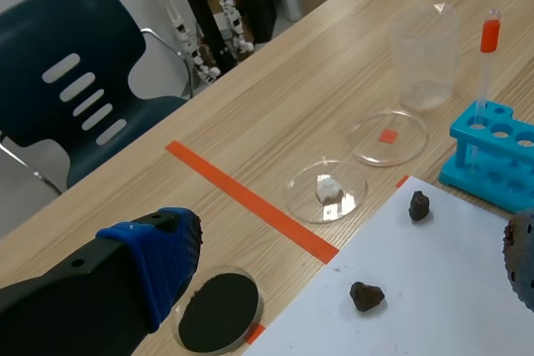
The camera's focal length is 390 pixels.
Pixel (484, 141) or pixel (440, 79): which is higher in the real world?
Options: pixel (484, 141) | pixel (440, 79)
pixel (484, 141)
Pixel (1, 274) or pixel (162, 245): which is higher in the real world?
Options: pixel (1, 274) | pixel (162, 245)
pixel (162, 245)
